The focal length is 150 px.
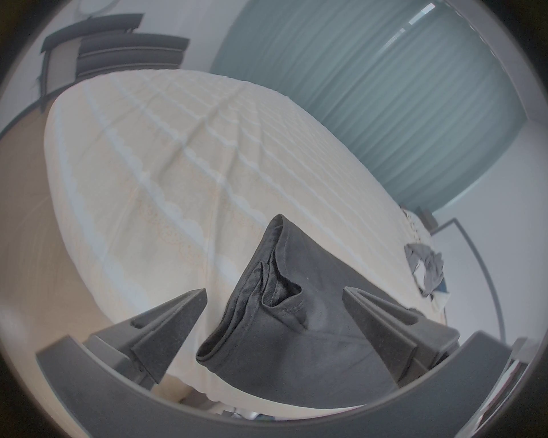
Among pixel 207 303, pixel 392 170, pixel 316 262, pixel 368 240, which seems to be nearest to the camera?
pixel 207 303

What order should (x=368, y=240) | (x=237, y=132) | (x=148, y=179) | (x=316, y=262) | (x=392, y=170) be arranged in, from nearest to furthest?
1. (x=148, y=179)
2. (x=316, y=262)
3. (x=237, y=132)
4. (x=368, y=240)
5. (x=392, y=170)

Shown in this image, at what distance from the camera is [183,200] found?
142mm

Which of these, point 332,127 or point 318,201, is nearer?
point 318,201

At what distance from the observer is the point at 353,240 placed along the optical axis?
11.15 inches

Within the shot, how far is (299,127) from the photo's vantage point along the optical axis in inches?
21.41

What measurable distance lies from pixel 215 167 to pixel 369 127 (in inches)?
63.26

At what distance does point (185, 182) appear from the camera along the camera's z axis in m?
0.154

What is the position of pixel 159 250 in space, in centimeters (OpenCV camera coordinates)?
(-9.7, 2.7, 10.6)

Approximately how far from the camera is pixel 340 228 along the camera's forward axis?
279 millimetres

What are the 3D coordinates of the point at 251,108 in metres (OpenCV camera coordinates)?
(-0.065, -0.342, 0.391)

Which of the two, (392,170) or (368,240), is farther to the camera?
(392,170)

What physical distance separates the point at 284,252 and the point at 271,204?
0.251 ft

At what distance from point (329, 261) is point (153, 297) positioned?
0.686 ft

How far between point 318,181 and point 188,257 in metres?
0.312

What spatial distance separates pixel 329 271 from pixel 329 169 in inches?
13.88

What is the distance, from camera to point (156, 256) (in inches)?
4.03

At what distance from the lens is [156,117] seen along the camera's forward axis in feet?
0.572

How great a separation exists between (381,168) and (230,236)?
5.634ft

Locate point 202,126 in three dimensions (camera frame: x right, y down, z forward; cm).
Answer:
(-12.2, -16.0, 21.6)

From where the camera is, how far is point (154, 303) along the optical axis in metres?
0.083

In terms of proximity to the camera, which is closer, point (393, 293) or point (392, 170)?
point (393, 293)

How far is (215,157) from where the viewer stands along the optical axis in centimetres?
19.7
